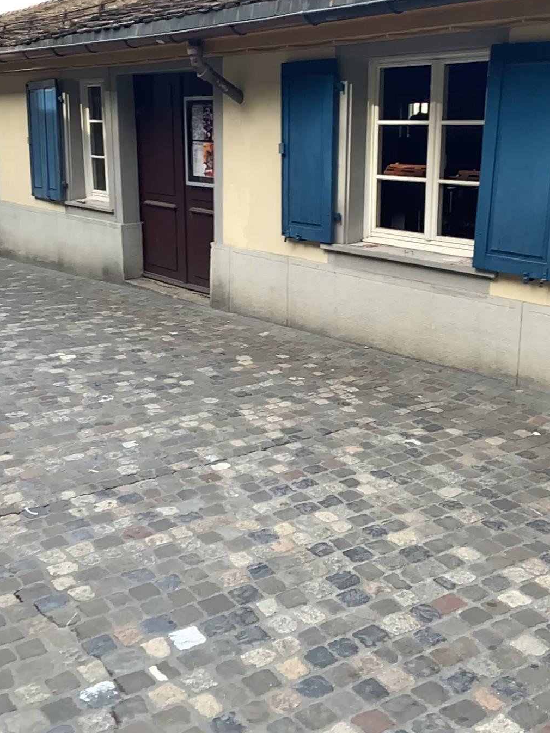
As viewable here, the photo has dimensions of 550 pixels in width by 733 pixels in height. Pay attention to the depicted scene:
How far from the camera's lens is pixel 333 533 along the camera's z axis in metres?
3.38

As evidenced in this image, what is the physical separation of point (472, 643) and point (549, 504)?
1.09 metres

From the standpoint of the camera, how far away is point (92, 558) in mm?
3179

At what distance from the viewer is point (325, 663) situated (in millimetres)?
2601

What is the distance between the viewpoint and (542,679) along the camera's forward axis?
8.30ft

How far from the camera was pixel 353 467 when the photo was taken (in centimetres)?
399

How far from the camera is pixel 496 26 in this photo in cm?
470

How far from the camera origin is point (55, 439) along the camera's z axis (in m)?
4.37

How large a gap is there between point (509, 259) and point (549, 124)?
76 cm

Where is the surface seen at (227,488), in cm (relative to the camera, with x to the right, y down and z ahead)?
(-21, 52, 378)

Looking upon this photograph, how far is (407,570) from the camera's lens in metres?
3.11

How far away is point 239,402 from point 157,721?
2730mm

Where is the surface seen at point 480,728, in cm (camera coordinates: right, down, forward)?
(54, 95, 234)

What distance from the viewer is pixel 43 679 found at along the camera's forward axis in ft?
8.24

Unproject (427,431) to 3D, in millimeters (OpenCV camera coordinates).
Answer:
(776, 328, 4447)
